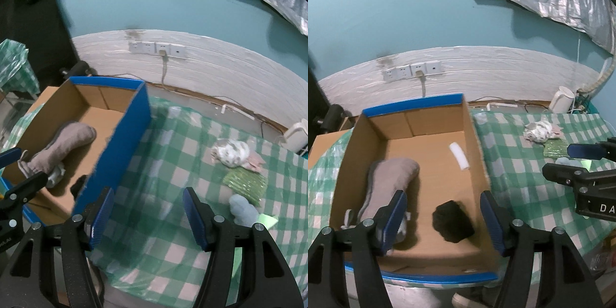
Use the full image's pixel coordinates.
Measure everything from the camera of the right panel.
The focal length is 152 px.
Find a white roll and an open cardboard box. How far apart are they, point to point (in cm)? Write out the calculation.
White roll: pixel (459, 156), depth ≈ 31.5 cm
Open cardboard box: pixel (413, 103), depth ≈ 29.1 cm
Difference across the image ≈ 14.2 cm
Depth difference = 31.5 - 29.1 = 2.4 cm
Straight-line distance = sqrt(difference across the image^2 + depth difference^2) = sqrt(14.2^2 + 2.4^2) = 14.4 cm
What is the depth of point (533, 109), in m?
0.91
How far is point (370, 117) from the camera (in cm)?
31.2
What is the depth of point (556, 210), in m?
0.24
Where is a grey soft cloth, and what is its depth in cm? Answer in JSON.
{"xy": [391, 182], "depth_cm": 24.9}
